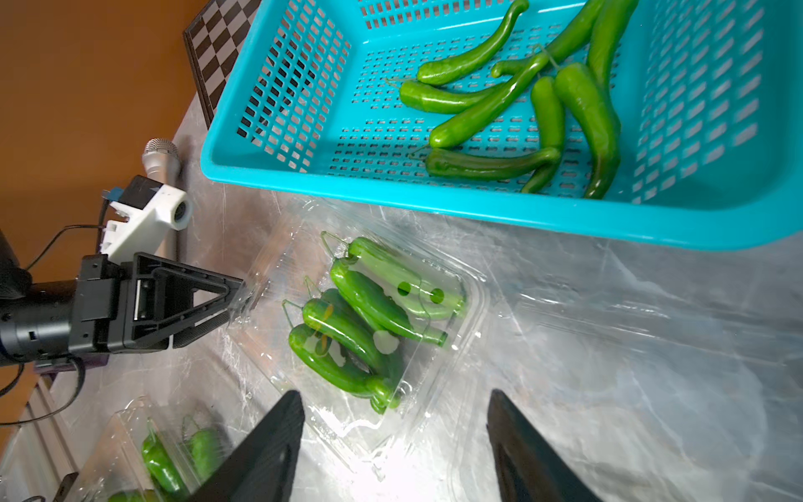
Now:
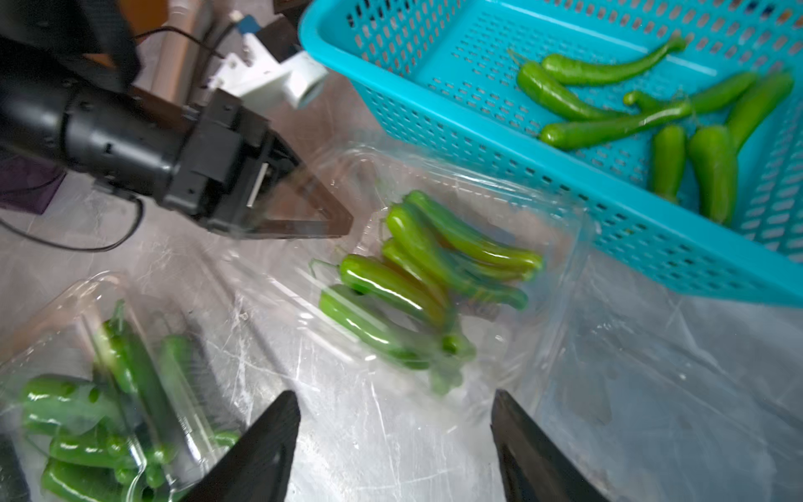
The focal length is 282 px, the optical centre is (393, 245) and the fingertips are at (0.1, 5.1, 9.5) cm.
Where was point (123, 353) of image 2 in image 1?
[160, 460]
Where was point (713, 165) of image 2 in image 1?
[578, 102]
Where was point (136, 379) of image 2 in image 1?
[176, 478]
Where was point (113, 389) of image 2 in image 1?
[160, 492]
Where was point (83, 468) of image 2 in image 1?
out of view
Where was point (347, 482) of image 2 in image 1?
out of view
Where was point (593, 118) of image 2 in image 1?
[473, 103]
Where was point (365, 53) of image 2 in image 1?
[267, 147]
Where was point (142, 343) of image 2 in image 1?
[173, 446]
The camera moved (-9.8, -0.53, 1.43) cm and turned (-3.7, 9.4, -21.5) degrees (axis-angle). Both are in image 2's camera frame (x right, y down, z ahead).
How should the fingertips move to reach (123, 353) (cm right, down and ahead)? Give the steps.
Same point in image 1: (160, 460)
Lens distortion: small
Corrected for the turn = (160, 460) rotated by (3.7, -9.4, 21.5) degrees = (7, 348)
Parallax in x = 7 - 123 = -116 px
Pixels from centre = 7 - 393 = -386 px
Depth = (focal length * move right - pixels from centre * move ahead) / parallax = (282 * (-9.8) - (-386) * 1.43) / (-116) = (-2763.6 - (-551.98)) / (-116) = -2211.62 / (-116) = 19.1 cm
Right of the camera: about -18.3 cm
Down from the camera: about 6.9 cm
Offset = (right, down, depth) - fingertips = (-18.3, 6.9, 19.1) - (0.1, 5.1, 9.5) = (-18.4, 1.8, 9.6) cm
Between the fingers? no
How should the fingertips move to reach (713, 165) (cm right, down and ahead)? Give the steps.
Same point in image 1: (578, 102)
Lens distortion: small
Corrected for the turn = (578, 102) rotated by (3.7, -9.4, 21.5) degrees = (560, 159)
Parallax in x = 560 - 713 = -153 px
Pixels from centre = 560 - 393 = 167 px
Depth = (focal length * move right - pixels from centre * move ahead) / parallax = (282 * (-9.8) - 167 * 1.43) / (-153) = (-2763.6 - 238.81) / (-153) = -3002.41 / (-153) = 19.6 cm
Right of the camera: about 22.4 cm
Down from the camera: about -5.2 cm
Offset = (right, down, depth) - fingertips = (22.4, -5.2, 19.6) - (0.1, 5.1, 9.5) = (22.3, -10.3, 10.1) cm
Between the fingers? no
